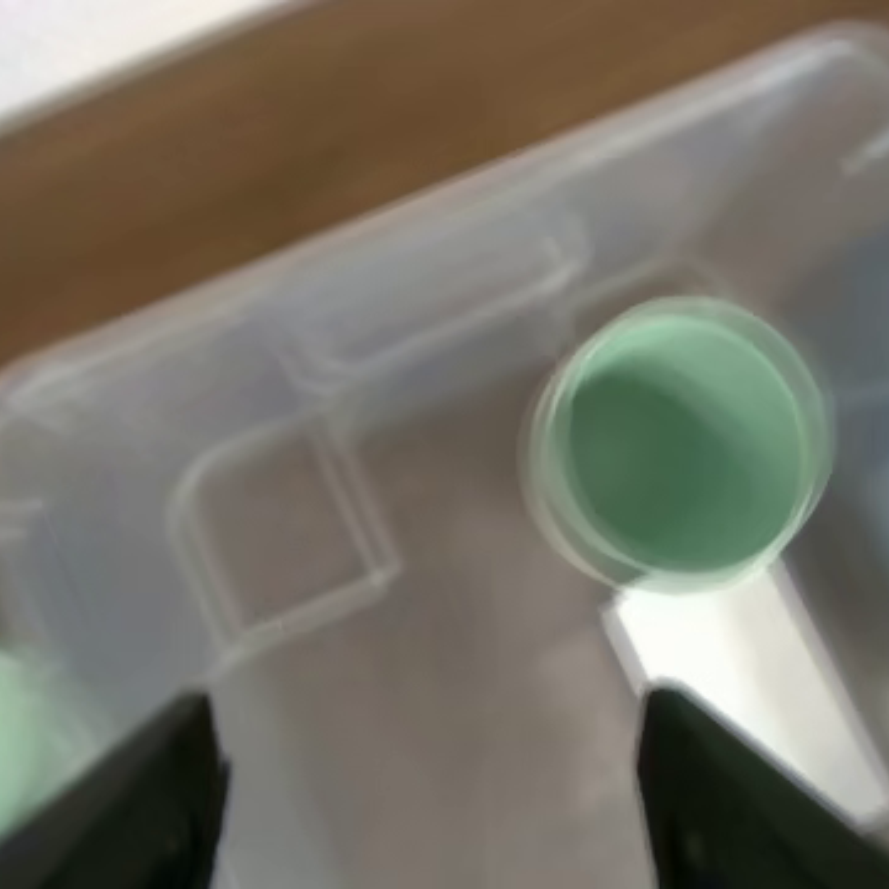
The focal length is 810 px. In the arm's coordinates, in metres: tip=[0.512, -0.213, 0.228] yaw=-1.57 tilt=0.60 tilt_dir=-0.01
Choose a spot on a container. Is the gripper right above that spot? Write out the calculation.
Container: pixel (230, 517)
Where the gripper would land: (429, 609)
Offset right in the image: about -0.082 m
Offset up in the image: about 0.036 m
Image right, in the arm's axes = (cos(yaw), sin(yaw)) = (cos(-1.57), sin(-1.57)) = (0.001, -1.000)
Image up, in the arm's axes = (-sin(yaw), cos(yaw)) = (1.000, 0.001)
Move = offset right * image right + offset up * image up = -0.082 * (0.001, -1.000) + 0.036 * (1.000, 0.001) = (0.036, 0.082) m
New position = tip + move = (0.512, -0.213) + (0.036, 0.082) = (0.548, -0.131) m
Distance to move = sqrt(0.036^2 + 0.082^2) = 0.090 m
Lined up (within 0.02 m)? 0.090 >= 0.02, so no
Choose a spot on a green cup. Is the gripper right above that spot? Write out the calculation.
Green cup: pixel (680, 421)
Where the gripper would land: (429, 609)
Offset right in the image: about 0.082 m
Offset up in the image: about 0.066 m
Image right, in the arm's axes = (cos(yaw), sin(yaw)) = (cos(-1.57), sin(-1.57)) = (0.001, -1.000)
Image up, in the arm's axes = (-sin(yaw), cos(yaw)) = (1.000, 0.001)
Move = offset right * image right + offset up * image up = 0.082 * (0.001, -1.000) + 0.066 * (1.000, 0.001) = (0.066, -0.082) m
New position = tip + move = (0.512, -0.213) + (0.066, -0.082) = (0.578, -0.295) m
Distance to move = sqrt(0.066^2 + (-0.082)^2) = 0.105 m
Lined up (within 0.02 m)? 0.105 >= 0.02, so no
